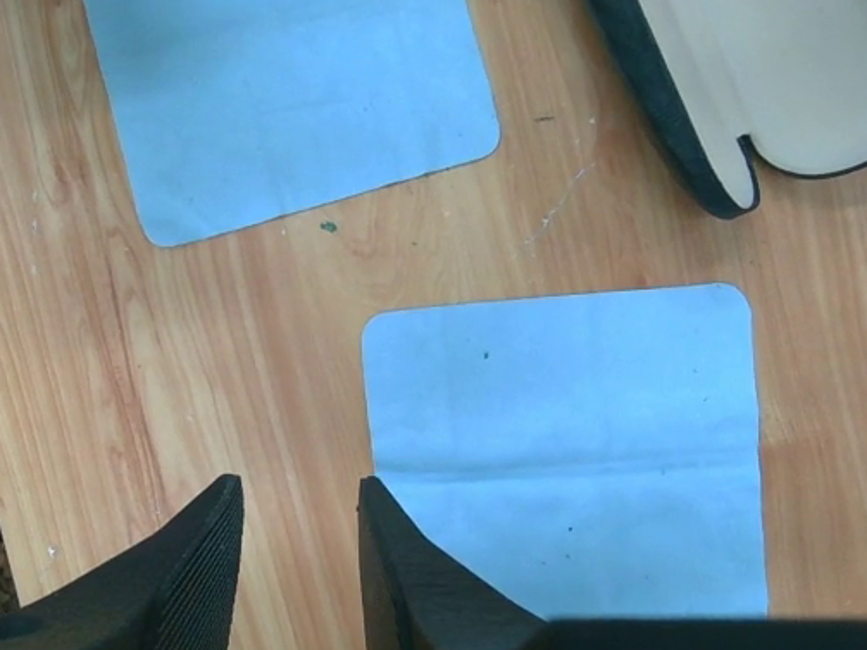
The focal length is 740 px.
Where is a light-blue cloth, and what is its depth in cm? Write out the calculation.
Position in the image: (300, 97)
Edges: (116, 121), (473, 31)
Apparent size = √((473 − 116)² + (121 − 31)²) = 368 px
True size ≈ 13.8 cm
Distance = focal length × true size ÷ apparent size = 740 × 13.8 ÷ 368 = 27.8 cm
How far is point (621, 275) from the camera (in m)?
0.271
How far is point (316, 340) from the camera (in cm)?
28.1
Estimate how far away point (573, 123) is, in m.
0.270
